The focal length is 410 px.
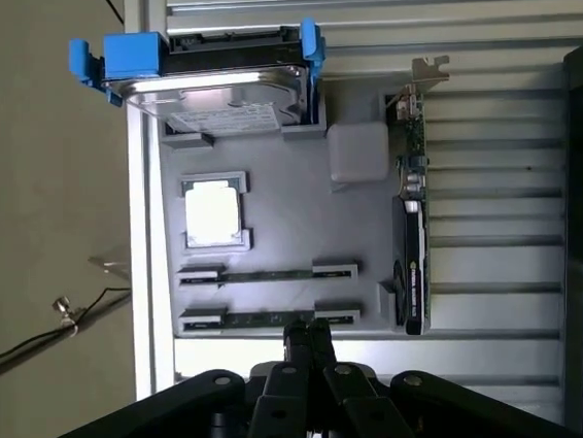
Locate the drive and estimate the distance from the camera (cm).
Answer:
(220,100), 22.1 cm

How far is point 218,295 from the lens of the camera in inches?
13.49

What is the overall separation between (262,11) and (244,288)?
23.3 cm

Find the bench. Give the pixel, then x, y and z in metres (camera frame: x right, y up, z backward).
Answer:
(380, 14), at (0.073, 0.168, -0.336)

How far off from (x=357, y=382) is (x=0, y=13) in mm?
1644

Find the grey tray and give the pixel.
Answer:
(288, 224)

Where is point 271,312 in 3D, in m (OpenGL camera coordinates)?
(-0.017, -0.079, -0.340)

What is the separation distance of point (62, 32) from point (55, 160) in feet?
1.310

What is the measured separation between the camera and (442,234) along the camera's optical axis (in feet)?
1.119

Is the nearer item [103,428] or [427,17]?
[103,428]

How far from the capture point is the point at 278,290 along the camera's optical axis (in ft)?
1.114

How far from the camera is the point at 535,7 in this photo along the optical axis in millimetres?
329

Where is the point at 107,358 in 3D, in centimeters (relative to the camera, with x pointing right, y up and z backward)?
(-57.9, -43.9, -124.3)

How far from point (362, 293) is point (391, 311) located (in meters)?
0.039

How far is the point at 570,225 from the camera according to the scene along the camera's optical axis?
0.320 meters

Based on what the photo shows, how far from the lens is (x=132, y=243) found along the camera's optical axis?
35.0 cm

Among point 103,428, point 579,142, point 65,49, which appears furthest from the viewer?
point 65,49

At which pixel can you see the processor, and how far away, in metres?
(213, 211), 0.327 metres

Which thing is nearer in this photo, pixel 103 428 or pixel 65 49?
pixel 103 428

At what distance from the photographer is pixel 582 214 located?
318 millimetres

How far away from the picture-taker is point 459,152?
0.338 meters
